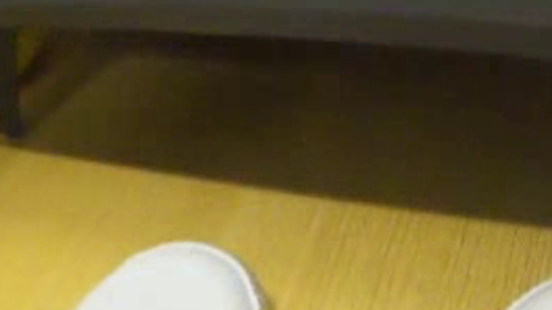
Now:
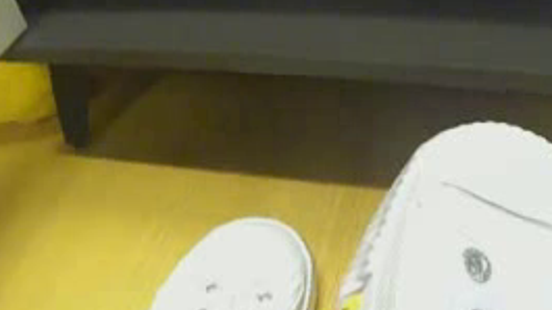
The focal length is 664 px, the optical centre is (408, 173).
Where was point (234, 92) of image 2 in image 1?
[206, 73]
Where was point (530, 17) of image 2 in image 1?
out of view
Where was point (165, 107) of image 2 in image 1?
[121, 90]
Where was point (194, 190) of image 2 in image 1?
[135, 198]
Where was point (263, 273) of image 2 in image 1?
out of view
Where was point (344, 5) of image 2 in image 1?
out of view
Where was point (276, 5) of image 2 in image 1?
out of view
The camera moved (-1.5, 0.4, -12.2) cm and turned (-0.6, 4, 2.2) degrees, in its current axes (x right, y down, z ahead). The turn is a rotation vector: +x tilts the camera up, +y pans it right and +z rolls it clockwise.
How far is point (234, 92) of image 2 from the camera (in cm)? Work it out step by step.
Same point in image 1: (206, 73)
Lens distortion: too large to triangulate
Depth ≈ 48.6 cm
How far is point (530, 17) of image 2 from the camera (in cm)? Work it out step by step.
Same point in image 1: out of view, so can't triangulate
Depth ≈ 33.9 cm
